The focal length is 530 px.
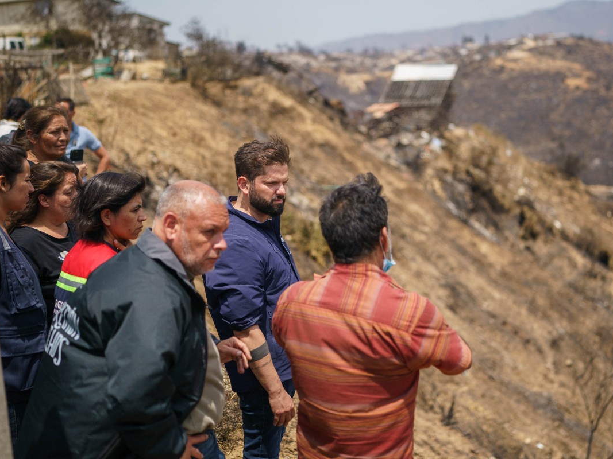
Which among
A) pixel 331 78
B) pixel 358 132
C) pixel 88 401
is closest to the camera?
pixel 88 401

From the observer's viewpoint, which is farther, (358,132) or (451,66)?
(451,66)

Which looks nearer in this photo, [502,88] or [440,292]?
[440,292]

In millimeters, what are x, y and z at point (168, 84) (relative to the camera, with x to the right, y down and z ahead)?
(-3828, -4028, 14764)

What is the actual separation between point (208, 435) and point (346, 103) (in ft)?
225

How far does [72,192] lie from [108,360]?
157 cm

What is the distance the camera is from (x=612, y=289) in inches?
651

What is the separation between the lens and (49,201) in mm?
2829

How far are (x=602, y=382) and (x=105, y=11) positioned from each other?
2332 centimetres

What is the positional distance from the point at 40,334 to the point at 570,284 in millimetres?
16409

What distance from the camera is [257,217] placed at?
112 inches

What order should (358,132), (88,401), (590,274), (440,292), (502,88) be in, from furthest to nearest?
(502,88) > (358,132) > (590,274) > (440,292) > (88,401)

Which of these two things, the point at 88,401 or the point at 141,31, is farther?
the point at 141,31

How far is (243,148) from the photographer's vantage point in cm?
294

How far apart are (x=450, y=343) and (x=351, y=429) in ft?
1.61

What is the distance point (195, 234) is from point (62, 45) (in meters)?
24.9

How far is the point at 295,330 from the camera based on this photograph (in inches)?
79.0

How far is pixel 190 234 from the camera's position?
186 cm

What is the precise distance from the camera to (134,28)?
76.4 ft

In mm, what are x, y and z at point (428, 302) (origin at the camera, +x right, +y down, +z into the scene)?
(434, 259, 1890)

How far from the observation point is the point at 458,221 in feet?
54.4

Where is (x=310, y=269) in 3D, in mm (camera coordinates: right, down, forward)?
(69, 691, 9070)

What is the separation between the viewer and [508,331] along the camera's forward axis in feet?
37.2
